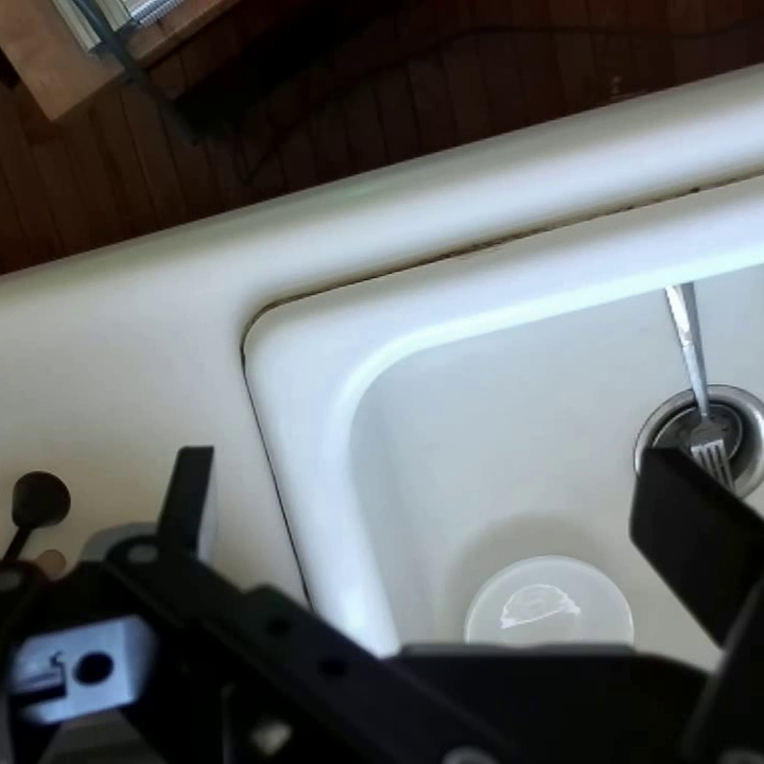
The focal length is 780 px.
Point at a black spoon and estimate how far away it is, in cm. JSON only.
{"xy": [41, 500], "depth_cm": 46.2}
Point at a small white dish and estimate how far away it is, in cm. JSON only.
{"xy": [549, 610], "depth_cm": 66.1}
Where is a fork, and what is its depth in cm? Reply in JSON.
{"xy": [695, 366], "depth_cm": 62.3}
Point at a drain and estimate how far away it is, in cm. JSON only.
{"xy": [757, 434], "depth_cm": 64.2}
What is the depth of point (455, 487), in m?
0.645
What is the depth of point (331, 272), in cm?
42.0
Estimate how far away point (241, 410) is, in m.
0.447
